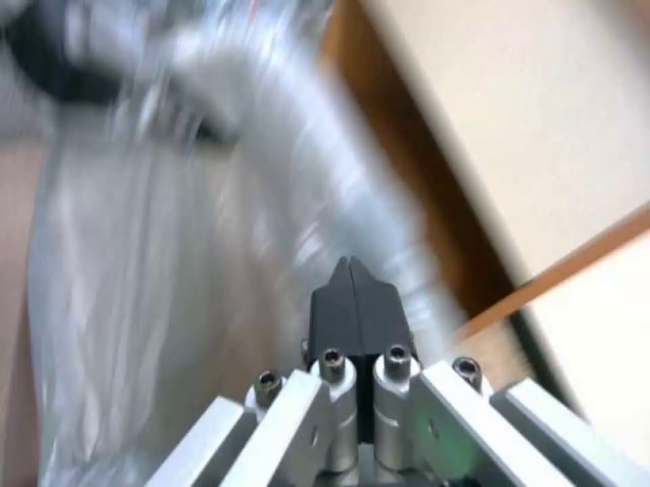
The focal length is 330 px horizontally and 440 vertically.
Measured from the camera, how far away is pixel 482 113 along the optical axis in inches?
12.78

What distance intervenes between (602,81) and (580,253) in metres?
0.106

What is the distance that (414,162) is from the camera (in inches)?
25.70

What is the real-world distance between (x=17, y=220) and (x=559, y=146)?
611mm

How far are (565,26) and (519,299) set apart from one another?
7.51 inches

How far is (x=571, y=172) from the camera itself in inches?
10.71

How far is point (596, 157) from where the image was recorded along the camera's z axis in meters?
0.256

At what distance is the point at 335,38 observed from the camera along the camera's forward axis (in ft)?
1.727

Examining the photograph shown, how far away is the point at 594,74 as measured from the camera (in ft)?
0.809

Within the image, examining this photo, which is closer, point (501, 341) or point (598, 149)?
point (598, 149)

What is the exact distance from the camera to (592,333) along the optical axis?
1.895 feet

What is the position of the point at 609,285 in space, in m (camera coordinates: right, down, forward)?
(0.473, 0.051, 0.544)

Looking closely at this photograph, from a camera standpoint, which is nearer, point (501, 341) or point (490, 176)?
point (490, 176)

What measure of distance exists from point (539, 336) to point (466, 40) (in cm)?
53.2

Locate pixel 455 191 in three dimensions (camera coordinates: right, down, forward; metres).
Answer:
(0.262, -0.083, 0.668)

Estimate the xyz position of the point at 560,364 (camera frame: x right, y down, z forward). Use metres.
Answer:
(0.456, 0.174, 0.636)

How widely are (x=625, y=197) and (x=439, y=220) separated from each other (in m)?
0.380

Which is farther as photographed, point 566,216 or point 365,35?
point 365,35

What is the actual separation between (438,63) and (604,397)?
0.562 m

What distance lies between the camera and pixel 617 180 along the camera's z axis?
248 mm

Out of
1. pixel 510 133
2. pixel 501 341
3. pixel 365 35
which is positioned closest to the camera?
pixel 510 133

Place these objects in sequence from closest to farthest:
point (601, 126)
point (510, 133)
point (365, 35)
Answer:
point (601, 126) → point (510, 133) → point (365, 35)

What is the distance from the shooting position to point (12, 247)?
40.4cm
